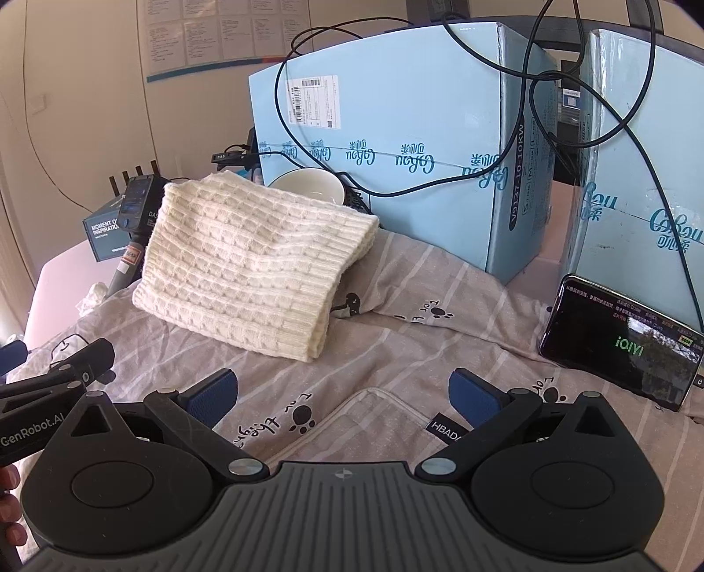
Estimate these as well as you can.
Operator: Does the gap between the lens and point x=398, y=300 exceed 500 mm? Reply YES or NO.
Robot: NO.
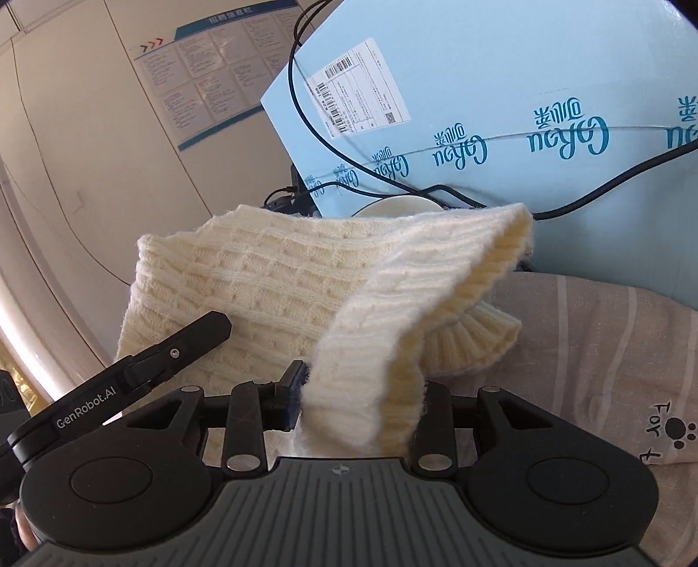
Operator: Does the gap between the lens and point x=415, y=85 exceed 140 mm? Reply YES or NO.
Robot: YES.
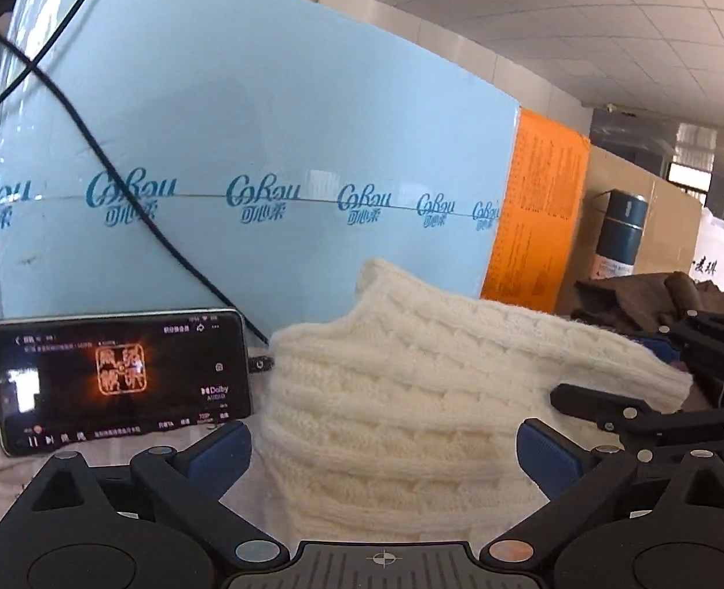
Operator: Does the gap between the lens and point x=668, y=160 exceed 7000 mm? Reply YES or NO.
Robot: NO.
